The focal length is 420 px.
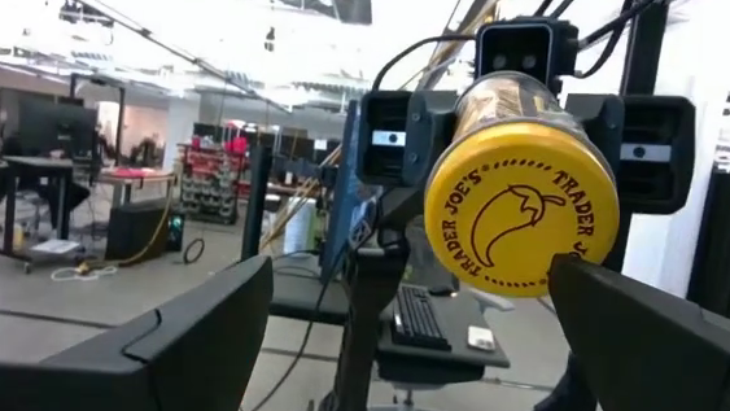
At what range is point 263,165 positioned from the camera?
3.772ft

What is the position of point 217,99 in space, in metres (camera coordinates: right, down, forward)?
(-1.965, -1.416, 5.601)

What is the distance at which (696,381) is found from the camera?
0.207ft

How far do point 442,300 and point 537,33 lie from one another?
1.372 meters

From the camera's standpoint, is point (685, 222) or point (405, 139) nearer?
point (405, 139)

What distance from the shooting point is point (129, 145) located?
18.331 feet

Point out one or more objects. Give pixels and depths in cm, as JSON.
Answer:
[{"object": "yellow lid", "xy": [519, 221], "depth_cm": 10.3}]

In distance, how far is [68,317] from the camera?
3.120m

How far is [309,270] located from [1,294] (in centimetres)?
329.8

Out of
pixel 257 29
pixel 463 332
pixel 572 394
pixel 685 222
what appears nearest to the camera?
pixel 572 394

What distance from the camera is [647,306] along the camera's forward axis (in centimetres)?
7.3

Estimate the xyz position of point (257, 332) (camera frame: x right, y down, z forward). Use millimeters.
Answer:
(-25, 29, 98)

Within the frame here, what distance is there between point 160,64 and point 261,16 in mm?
1592

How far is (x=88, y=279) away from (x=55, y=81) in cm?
306.9

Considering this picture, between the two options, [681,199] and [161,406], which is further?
[681,199]

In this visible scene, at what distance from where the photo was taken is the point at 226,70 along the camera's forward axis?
5297mm

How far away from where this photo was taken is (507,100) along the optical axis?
0.132 metres

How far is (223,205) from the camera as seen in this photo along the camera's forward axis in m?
5.967
